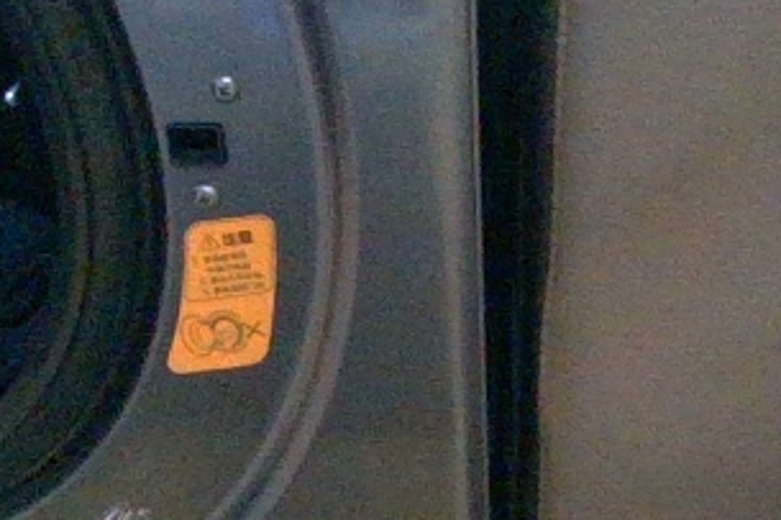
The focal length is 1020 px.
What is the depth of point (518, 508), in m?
0.46
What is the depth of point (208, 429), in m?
0.38
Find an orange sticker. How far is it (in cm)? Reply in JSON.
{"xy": [229, 308], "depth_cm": 35.6}
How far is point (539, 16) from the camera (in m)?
0.34
